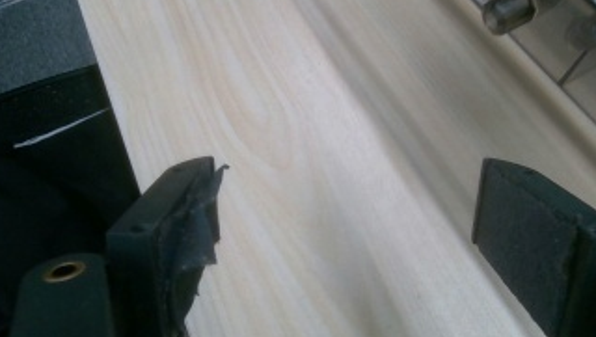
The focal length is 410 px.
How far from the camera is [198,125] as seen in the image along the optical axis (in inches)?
7.57

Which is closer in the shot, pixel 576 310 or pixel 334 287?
pixel 576 310

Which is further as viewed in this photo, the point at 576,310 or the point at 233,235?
the point at 233,235

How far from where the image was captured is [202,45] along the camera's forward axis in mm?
211

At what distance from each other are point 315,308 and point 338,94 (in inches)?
3.83

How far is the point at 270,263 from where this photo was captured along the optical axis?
0.542 feet

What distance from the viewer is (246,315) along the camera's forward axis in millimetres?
158

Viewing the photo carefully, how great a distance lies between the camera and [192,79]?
0.203 m

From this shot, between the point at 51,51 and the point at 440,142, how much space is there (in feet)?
3.691

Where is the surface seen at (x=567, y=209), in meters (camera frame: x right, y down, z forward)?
(0.049, 0.007, 0.072)

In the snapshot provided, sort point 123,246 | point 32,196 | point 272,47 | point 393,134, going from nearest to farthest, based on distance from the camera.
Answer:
1. point 123,246
2. point 393,134
3. point 272,47
4. point 32,196

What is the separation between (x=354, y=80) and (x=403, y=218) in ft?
0.233

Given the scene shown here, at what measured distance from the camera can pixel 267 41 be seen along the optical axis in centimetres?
20.9

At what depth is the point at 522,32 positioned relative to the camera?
122 mm

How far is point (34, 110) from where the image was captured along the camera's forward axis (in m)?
0.420

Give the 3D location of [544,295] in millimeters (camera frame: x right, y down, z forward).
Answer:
(47, 24, 76)

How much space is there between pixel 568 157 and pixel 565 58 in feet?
0.252

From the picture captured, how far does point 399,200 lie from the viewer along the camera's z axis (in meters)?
0.171

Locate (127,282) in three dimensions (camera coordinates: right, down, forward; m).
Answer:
(-0.028, 0.019, 0.067)

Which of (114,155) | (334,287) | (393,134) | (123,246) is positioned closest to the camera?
(123,246)

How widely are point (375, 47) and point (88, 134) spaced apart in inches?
9.50

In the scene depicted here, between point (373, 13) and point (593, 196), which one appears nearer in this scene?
point (593, 196)

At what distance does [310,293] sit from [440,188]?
70mm
